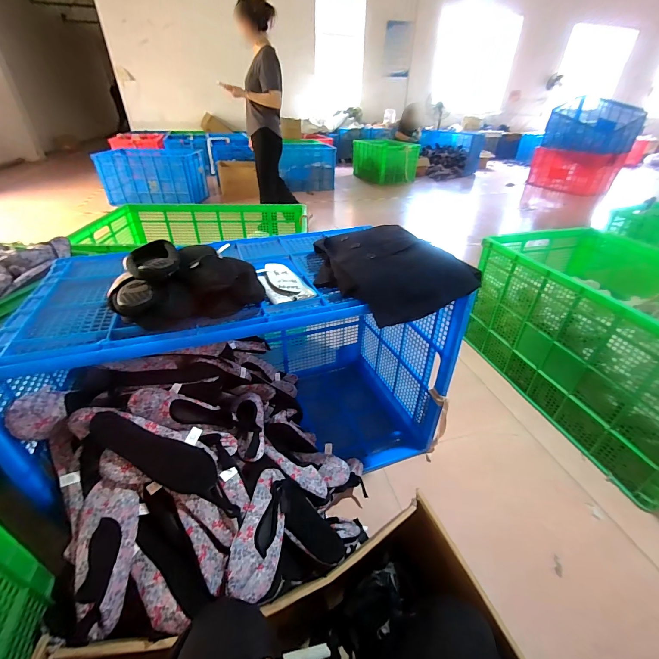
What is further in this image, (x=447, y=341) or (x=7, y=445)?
(x=447, y=341)

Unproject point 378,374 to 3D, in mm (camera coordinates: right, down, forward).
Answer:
(208, 193, 1379)

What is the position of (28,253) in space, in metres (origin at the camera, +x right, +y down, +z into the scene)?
(-0.984, -0.249, 1.060)

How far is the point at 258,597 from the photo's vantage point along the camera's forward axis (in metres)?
0.598

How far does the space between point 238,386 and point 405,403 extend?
612 millimetres

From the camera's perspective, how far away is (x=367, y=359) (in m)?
1.425

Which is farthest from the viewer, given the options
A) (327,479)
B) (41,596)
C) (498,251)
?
(498,251)

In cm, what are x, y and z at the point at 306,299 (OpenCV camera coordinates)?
(-5.5, -7.1, 76.2)

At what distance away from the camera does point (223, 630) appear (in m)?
0.455

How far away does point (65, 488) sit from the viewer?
0.649 meters

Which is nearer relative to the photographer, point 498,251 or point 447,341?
point 447,341

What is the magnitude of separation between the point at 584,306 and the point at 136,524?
143.6cm

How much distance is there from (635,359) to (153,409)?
1374 millimetres

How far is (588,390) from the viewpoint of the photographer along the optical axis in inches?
45.21

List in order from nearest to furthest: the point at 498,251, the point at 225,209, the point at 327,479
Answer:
the point at 327,479 → the point at 498,251 → the point at 225,209

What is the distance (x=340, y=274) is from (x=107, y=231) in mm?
1481

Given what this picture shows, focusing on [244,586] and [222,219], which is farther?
[222,219]

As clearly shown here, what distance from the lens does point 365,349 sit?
4.680 feet

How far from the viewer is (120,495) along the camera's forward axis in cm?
62.6

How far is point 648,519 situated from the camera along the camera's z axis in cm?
95.9

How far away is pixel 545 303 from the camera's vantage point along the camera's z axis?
1.260 m

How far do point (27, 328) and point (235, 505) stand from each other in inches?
21.03

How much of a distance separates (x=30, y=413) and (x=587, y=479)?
152.9 centimetres
